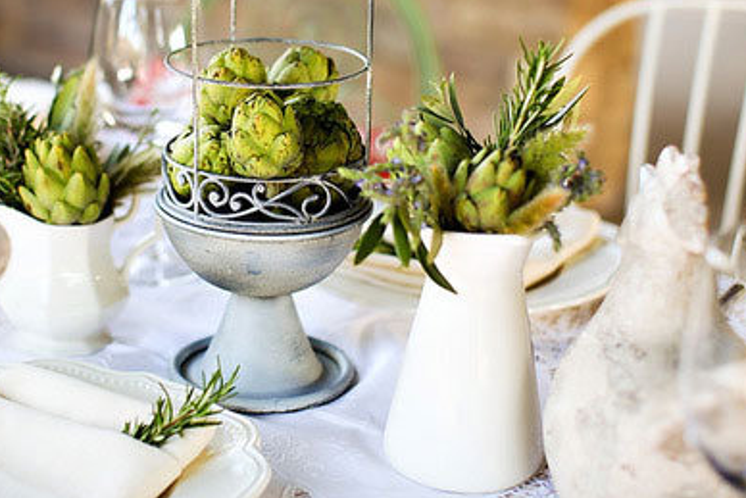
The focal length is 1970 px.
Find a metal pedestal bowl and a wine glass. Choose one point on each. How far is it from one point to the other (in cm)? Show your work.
Metal pedestal bowl: pixel (266, 306), depth: about 134.6 cm
Wine glass: pixel (145, 85), depth: about 160.7 cm
Offset across the image: about 18.6 cm
Depth offset = 160.7 - 134.6 = 26.1 cm
Straight-line distance = sqrt(offset across the image^2 + depth offset^2) = sqrt(18.6^2 + 26.1^2) = 32.0 cm
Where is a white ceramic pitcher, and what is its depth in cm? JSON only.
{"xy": [470, 373], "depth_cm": 123.6}
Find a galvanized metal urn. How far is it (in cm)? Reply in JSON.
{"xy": [272, 208], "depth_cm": 129.1}
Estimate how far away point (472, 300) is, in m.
1.232
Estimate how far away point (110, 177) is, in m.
1.424
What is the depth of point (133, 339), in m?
1.442
